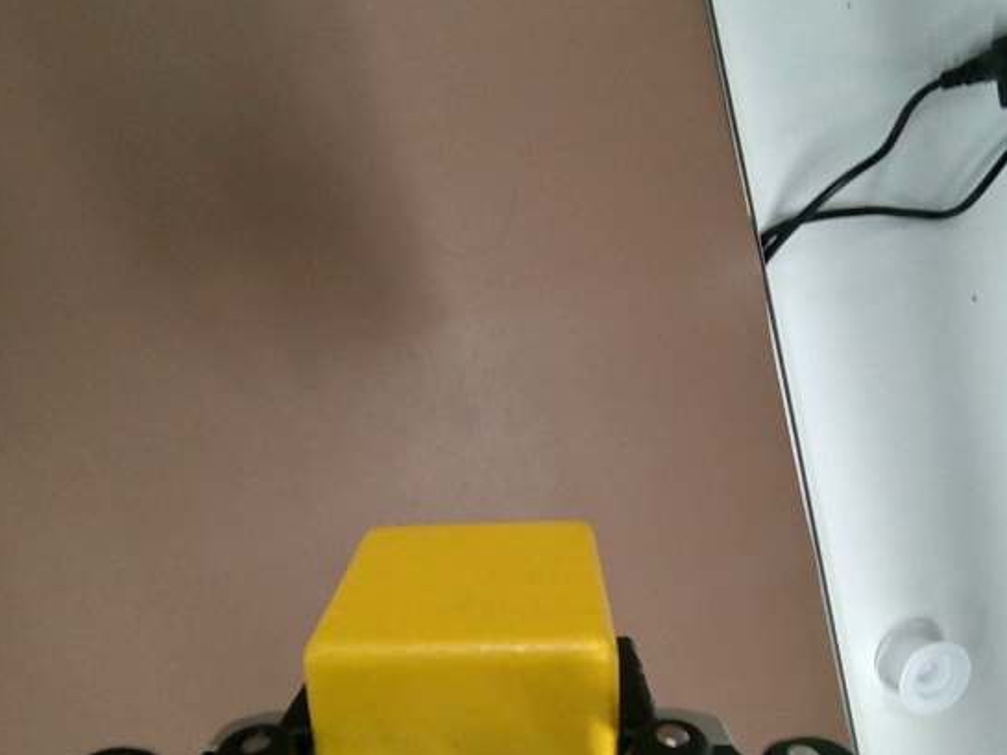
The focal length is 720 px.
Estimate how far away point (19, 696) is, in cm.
40.0
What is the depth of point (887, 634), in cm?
52.1
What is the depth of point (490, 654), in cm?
11.5
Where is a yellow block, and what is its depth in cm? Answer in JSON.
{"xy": [461, 661], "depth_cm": 11.4}
